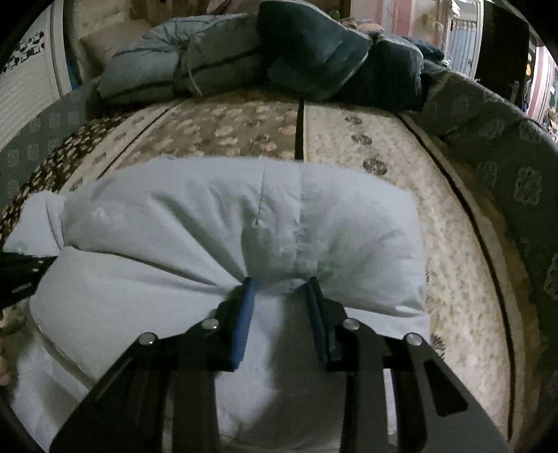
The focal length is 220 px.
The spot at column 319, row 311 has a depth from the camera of 9.1 cm.
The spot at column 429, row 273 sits 21.0 cm from the camera.
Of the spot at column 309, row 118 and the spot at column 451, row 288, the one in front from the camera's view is the spot at column 451, row 288.
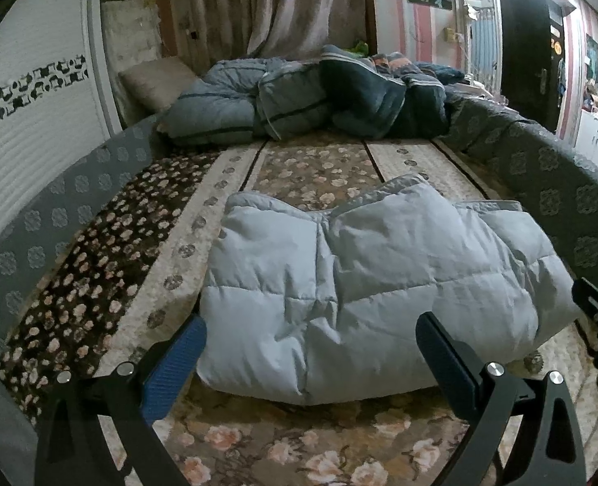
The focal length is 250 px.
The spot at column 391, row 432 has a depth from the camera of 22.3 cm.
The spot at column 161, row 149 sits 120.3 cm from the camera.
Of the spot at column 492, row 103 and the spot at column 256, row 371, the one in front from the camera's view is the spot at column 256, row 371.
